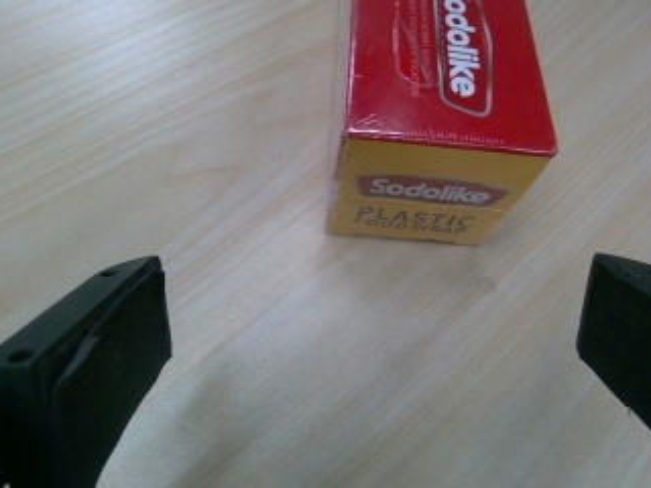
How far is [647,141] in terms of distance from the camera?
17.6 centimetres

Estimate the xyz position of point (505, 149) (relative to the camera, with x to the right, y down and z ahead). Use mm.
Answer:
(44, -23, 108)

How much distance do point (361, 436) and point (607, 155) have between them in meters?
0.14

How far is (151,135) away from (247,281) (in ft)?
0.22

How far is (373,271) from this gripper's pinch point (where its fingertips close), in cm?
3.1

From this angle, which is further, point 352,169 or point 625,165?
point 625,165

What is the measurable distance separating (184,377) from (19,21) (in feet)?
0.53

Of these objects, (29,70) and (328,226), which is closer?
(328,226)

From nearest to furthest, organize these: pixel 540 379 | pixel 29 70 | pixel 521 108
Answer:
1. pixel 521 108
2. pixel 540 379
3. pixel 29 70

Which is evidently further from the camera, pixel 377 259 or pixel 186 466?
pixel 377 259

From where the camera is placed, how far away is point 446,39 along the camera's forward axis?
12.1 cm

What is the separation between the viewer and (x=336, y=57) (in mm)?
179

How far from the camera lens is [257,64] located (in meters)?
0.18

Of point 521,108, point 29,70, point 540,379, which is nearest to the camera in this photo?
point 521,108

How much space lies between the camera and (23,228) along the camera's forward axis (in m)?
0.14

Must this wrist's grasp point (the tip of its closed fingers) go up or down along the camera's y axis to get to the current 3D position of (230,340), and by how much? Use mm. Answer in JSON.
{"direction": "down", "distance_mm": 21}

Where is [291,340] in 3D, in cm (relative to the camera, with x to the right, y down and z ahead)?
(-1.0, 2.9, 13.3)

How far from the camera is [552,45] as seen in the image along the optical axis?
195mm

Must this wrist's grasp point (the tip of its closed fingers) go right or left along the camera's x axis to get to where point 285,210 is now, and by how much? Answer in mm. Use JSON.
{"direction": "left", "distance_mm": 24}

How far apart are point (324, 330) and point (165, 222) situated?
63 mm

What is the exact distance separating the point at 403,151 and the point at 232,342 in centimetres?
7.3

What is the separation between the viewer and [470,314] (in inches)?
5.52

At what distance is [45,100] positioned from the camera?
16.3cm

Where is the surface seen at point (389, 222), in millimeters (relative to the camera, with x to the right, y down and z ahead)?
(20, -7, 139)

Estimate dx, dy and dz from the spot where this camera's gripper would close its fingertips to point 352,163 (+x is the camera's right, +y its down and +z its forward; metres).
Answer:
(-0.004, -0.029, 0.002)

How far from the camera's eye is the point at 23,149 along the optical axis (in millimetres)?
154
